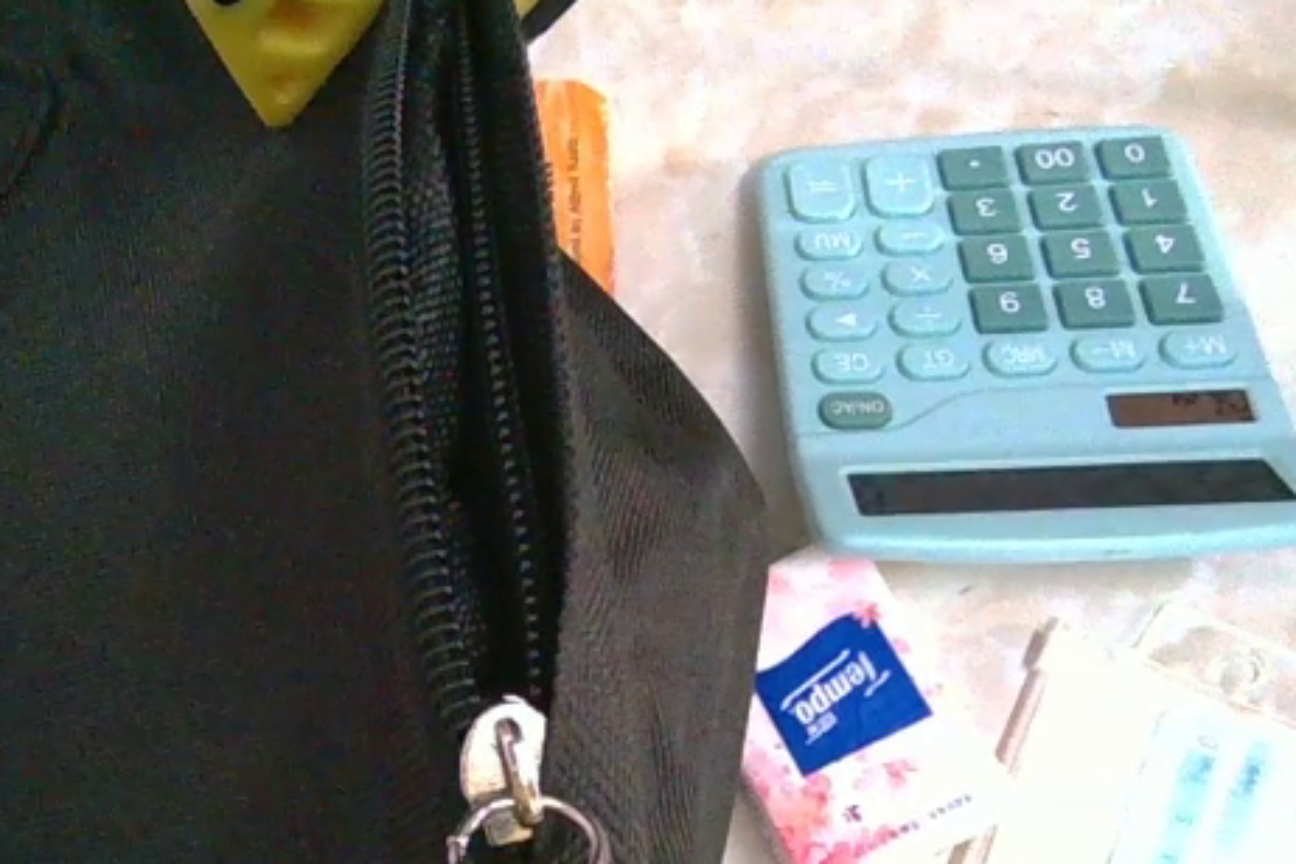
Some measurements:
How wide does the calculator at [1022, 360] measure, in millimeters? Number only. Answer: 119
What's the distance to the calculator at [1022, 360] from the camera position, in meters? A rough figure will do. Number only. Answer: 0.28
